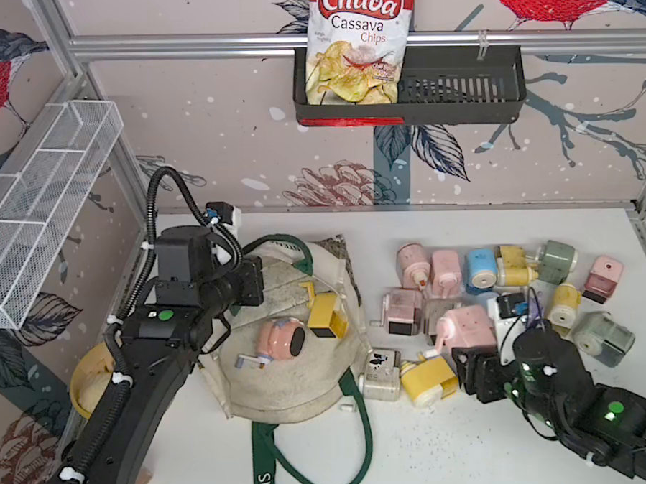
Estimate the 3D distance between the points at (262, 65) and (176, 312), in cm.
60.5
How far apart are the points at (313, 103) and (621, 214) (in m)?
0.78
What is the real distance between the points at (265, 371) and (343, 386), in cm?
15.7
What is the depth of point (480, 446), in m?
0.88
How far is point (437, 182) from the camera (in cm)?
123.2
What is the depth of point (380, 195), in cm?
125.5
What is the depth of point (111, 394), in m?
0.49
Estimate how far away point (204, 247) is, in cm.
62.6
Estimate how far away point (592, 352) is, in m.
0.96
